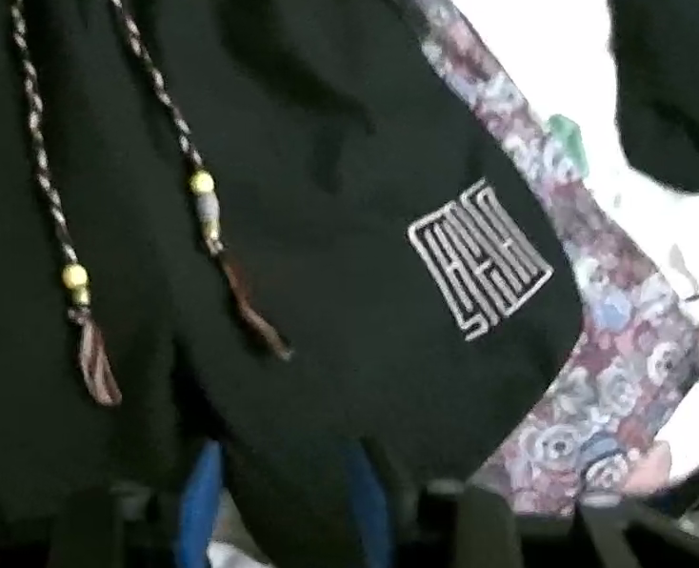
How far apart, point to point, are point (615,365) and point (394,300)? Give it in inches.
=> approx. 6.5 inches
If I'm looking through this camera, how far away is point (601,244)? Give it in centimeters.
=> approx. 45.8 centimeters
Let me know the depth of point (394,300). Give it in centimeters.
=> approx. 37.9 centimeters
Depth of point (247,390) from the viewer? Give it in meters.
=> approx. 0.329 meters
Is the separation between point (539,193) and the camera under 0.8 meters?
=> yes
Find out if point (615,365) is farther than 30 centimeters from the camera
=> yes
